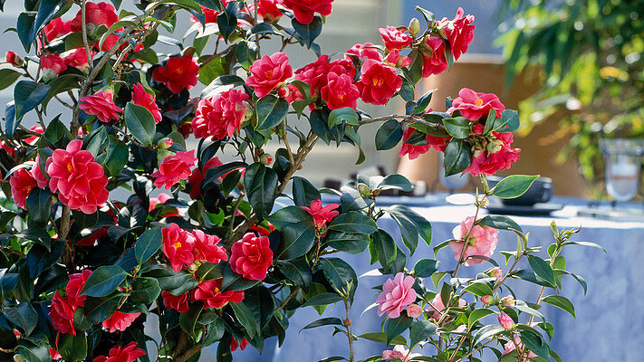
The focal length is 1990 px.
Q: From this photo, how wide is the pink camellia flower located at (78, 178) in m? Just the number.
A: 0.08
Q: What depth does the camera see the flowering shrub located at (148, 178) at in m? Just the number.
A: 2.50
